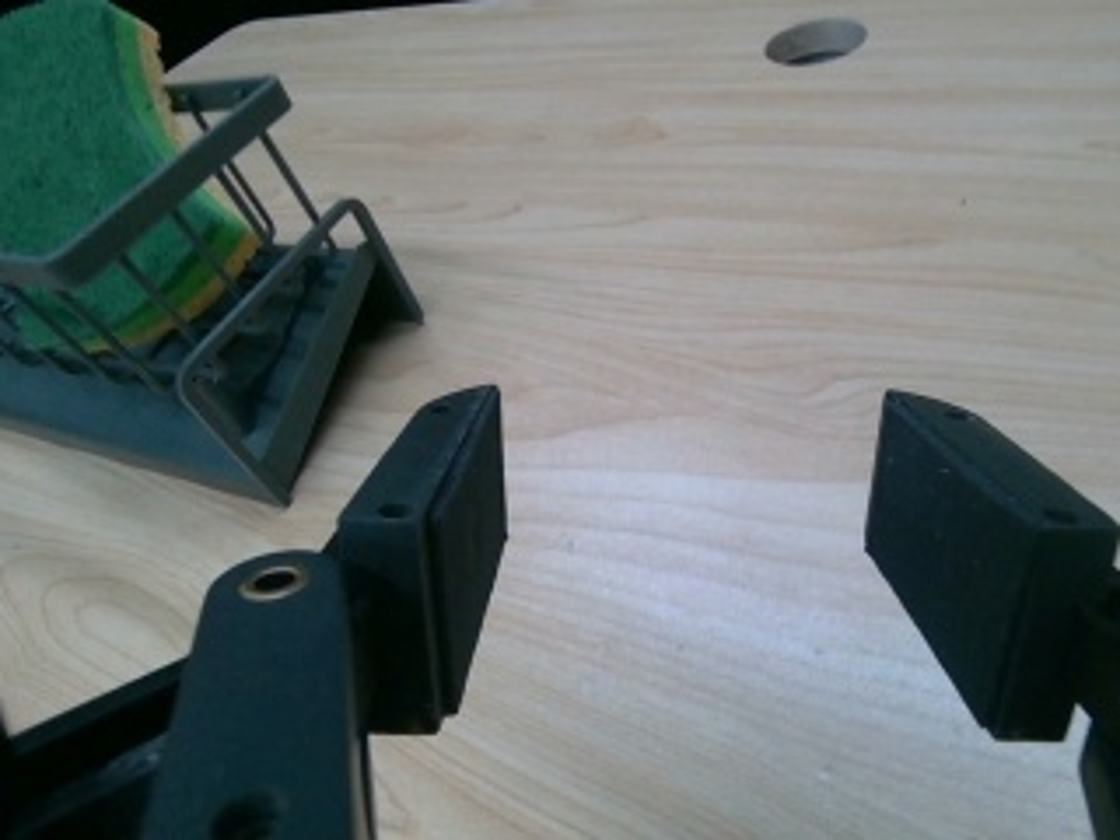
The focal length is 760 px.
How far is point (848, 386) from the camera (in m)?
0.232
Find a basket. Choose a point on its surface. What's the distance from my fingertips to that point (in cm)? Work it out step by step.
Where the fingertips would meet: at (685, 463), depth ≈ 11.2 cm
Basket: at (197, 407), depth ≈ 22.4 cm
Forward = object depth − fingertip depth = 22.4 − 11.2 = 11.2 cm
Right of the fingertips ≈ -13.5 cm
Down from the fingertips ≈ -1.0 cm
Straight-line distance = √(forward² + right² + down²) = √(11.2² + (-13.5)² + (-1.0)²) = 17.6 cm
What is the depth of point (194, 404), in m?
0.222
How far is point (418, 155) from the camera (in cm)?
40.7
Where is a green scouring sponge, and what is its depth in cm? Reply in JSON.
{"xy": [47, 127], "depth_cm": 23.0}
